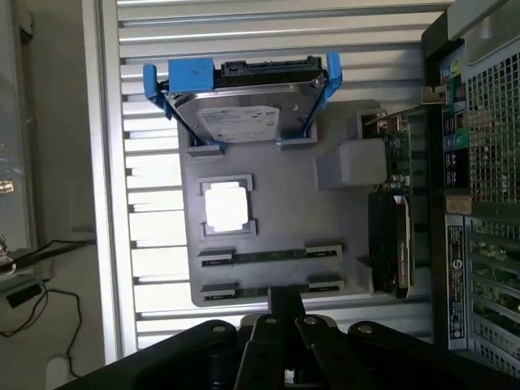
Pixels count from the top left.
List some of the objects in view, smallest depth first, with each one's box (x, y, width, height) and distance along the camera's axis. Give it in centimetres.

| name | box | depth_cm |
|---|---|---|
| hard drive | [144, 53, 197, 93] | 20.8 |
| green circuit board | [470, 240, 50, 27] | 27.1 |
| green circuit board | [363, 115, 50, 81] | 27.1 |
| green circuit board | [473, 262, 47, 30] | 27.2 |
| hard drive | [368, 191, 42, 107] | 27.8 |
| green circuit board | [202, 249, 136, 17] | 33.7 |
| gray plastic tray | [180, 101, 199, 205] | 33.9 |

